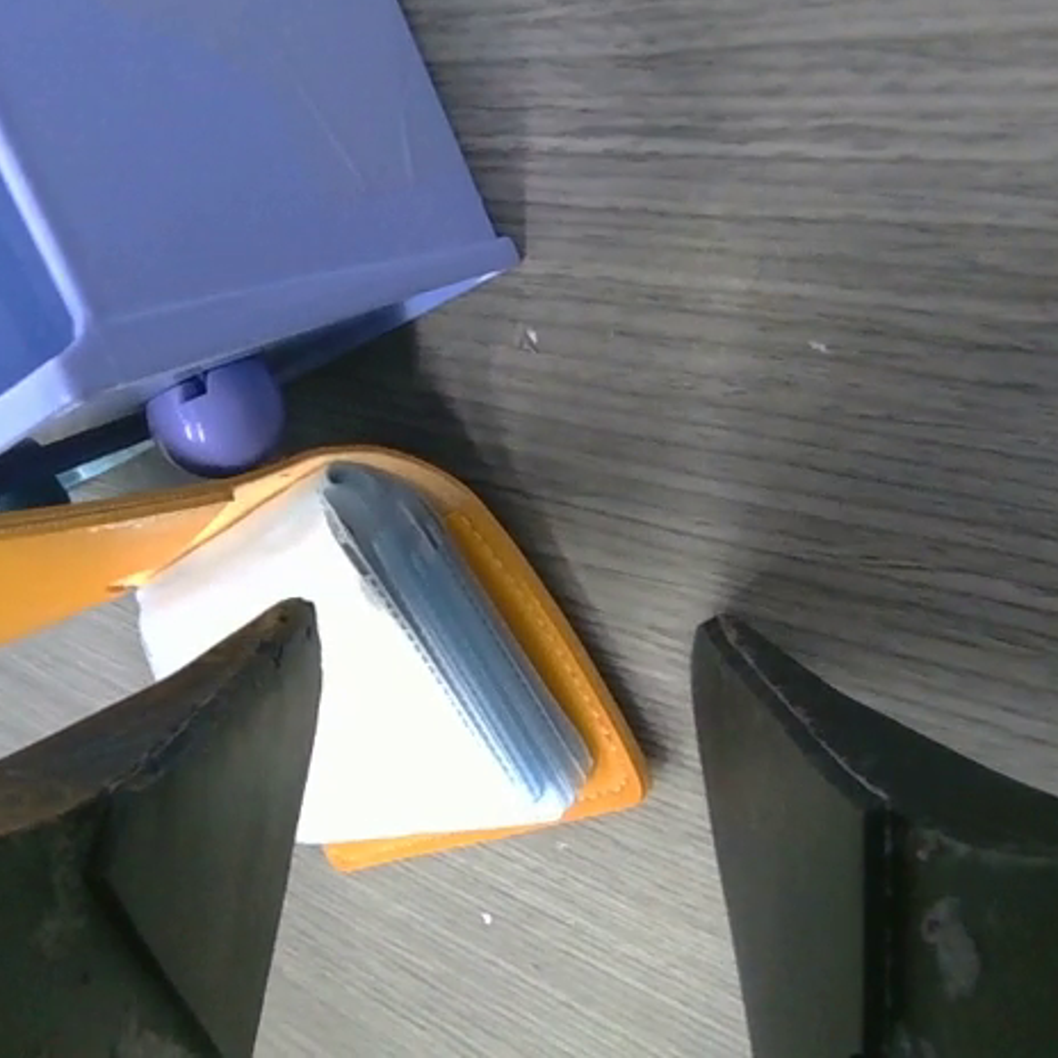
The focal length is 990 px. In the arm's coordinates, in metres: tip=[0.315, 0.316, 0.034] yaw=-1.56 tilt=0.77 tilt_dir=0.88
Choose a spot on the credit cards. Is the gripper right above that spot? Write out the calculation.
Credit cards: at (454, 625)
Where the gripper would land: (505, 625)
Offset right in the picture ≈ -0.003 m
Offset up in the picture ≈ 0.003 m
Picture right, in the arm's axes = (cos(yaw), sin(yaw)) = (cos(-1.56), sin(-1.56)) = (0.011, -1.000)
Picture up, in the arm's axes = (-sin(yaw), cos(yaw)) = (1.000, 0.011)
Move = offset right × picture right + offset up × picture up = -0.003 × (0.011, -1.000) + 0.003 × (1.000, 0.011) = (0.003, 0.003) m
Goal = tip + move = (0.315, 0.316) + (0.003, 0.003) = (0.318, 0.319) m
Distance to move = √(0.003² + 0.003²) = 0.004 m
Lined up (within 0.02 m)? 0.004 < 0.02, so yes
